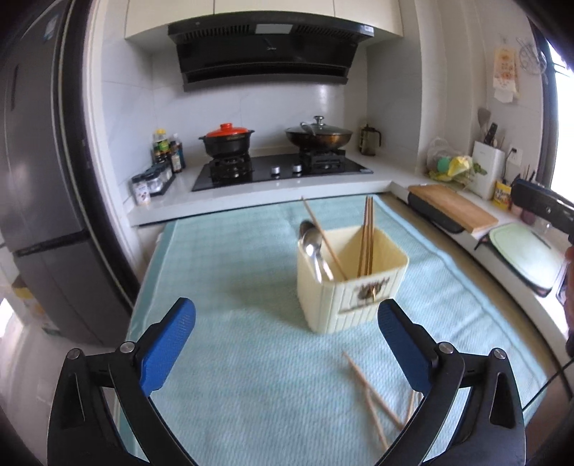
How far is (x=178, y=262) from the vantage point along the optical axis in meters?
0.53

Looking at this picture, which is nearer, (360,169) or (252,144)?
(360,169)

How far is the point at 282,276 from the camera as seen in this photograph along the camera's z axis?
48.2 cm

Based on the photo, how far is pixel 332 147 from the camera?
923 millimetres

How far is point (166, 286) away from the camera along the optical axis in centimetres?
45.4

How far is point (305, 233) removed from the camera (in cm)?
36.6

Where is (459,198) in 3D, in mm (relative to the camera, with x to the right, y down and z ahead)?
(655, -149, 638)

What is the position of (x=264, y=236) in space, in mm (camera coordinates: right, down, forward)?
(-56, -2, 614)

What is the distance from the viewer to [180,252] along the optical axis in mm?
565

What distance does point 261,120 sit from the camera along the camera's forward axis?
3.701 ft

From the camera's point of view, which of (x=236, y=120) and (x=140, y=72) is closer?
(x=140, y=72)

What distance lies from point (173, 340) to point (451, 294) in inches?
21.12

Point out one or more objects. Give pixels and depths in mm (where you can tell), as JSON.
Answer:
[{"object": "wok", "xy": [318, 134], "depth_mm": 845}, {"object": "green board", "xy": [527, 251]}, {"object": "stove", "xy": [276, 168], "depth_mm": 853}, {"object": "red-lidded pot", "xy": [226, 139], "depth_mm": 836}, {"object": "wooden cutting board", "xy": [454, 206], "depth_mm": 577}, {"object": "cream utensil holder", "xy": [353, 286], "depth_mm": 292}]

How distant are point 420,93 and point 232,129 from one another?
2.930ft

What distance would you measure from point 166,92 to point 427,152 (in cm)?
140.8

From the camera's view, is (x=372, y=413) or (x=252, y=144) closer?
(x=372, y=413)

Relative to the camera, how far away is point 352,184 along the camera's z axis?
0.80m

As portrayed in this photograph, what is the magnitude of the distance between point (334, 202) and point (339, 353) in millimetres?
554
